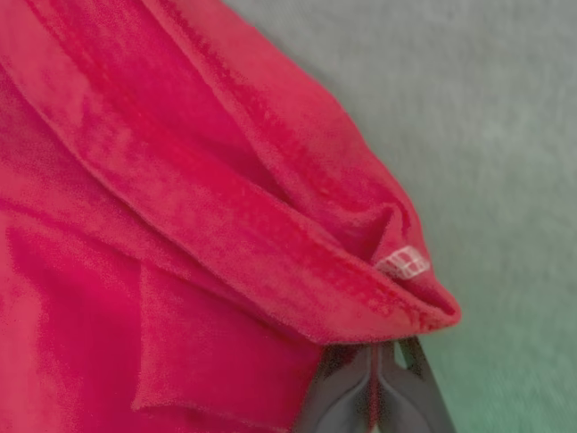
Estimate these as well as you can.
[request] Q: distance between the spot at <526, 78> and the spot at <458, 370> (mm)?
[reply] 85
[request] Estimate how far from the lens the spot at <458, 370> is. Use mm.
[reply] 113
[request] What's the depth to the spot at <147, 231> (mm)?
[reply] 115
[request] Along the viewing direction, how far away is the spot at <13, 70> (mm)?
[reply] 119
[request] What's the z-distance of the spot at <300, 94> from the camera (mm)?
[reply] 110
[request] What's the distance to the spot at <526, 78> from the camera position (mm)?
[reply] 119
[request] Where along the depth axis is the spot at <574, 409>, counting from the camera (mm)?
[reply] 111
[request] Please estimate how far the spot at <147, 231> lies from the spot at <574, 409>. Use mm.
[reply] 125
